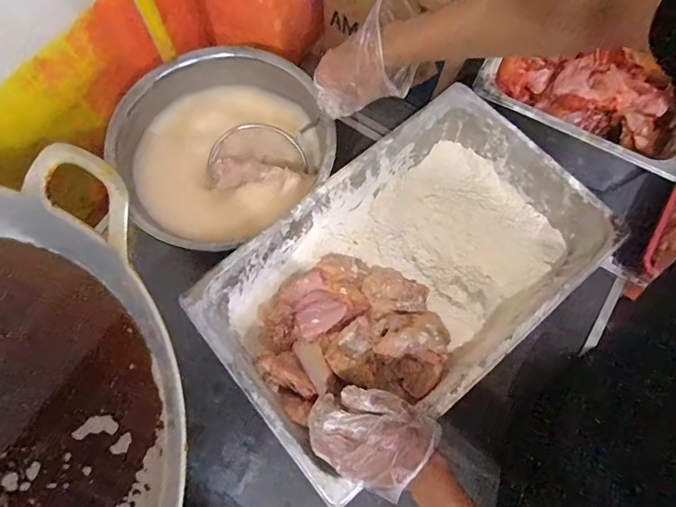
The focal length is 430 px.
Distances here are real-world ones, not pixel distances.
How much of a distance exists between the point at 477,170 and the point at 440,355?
31.8cm

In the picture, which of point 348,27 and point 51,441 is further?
point 348,27

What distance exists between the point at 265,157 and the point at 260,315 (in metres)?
0.263

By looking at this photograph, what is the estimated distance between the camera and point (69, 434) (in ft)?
1.347

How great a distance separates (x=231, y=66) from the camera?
2.340 feet

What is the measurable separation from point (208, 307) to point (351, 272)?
213 mm

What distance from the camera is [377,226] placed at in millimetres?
730

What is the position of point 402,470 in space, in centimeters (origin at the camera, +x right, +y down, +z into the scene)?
(7.0, 23.4, 46.2)

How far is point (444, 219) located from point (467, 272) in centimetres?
9.4

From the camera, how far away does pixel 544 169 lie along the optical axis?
24.50 inches

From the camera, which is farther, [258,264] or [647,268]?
[647,268]

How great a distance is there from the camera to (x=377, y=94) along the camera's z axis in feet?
1.808

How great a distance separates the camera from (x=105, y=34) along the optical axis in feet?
2.230

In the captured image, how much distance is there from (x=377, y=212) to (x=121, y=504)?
20.60 inches

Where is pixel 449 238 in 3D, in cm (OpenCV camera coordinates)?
(18.3, -2.4, 71.0)

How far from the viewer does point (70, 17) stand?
63.2 centimetres

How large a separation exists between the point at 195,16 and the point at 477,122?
0.519 meters

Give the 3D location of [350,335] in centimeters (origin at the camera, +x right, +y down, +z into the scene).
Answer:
(1.7, 11.3, 59.5)

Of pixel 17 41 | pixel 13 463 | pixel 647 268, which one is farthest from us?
pixel 647 268

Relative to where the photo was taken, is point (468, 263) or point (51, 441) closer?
point (51, 441)

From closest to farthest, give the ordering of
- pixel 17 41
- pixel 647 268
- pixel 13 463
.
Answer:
pixel 13 463, pixel 17 41, pixel 647 268

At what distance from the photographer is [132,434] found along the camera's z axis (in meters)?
0.413

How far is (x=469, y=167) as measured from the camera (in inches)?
28.58
